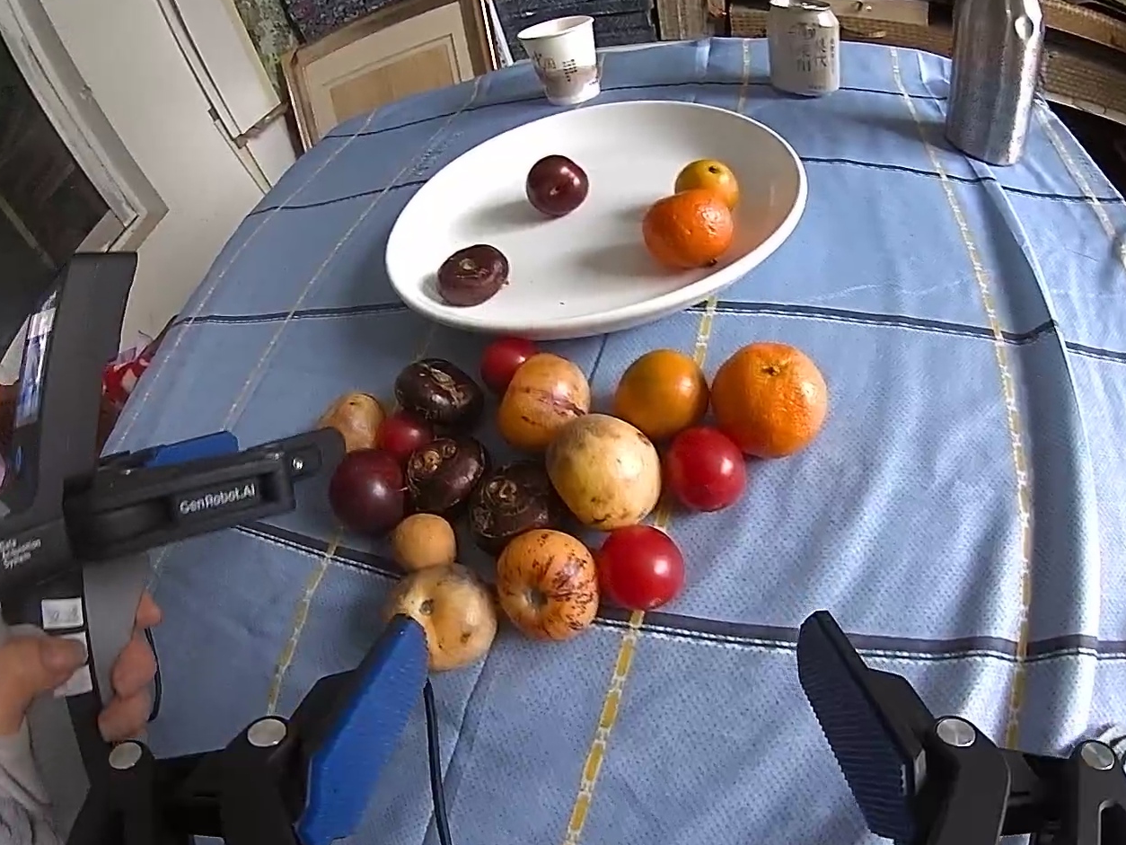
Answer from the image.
If a depth cutoff kept only the closer of the tan fruit @ (444, 610) and the paper cup, would the tan fruit @ (444, 610) be cut out?
Answer:
no
Would the claim 'the red tomato @ (641, 567) sits to the left of the tan fruit @ (444, 610) from the camera's view' be a mistake?
Answer:
yes
If the camera moved only as far as the tan fruit @ (444, 610) is away, would it still fall short of the paper cup?
Answer:
yes
